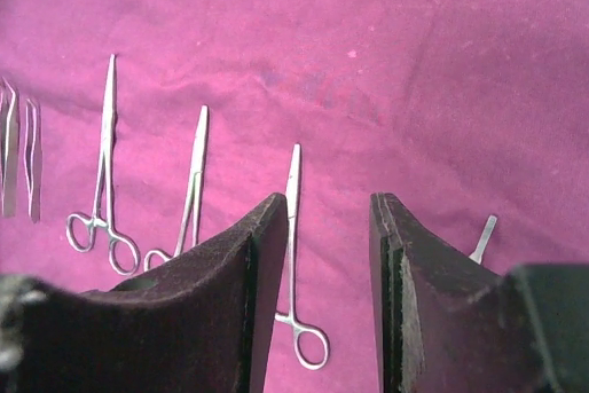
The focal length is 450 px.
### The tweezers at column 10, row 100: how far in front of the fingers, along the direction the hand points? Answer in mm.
The tweezers at column 10, row 100 is 167 mm ahead.

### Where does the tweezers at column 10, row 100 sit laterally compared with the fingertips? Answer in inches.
About 9.8 in left.

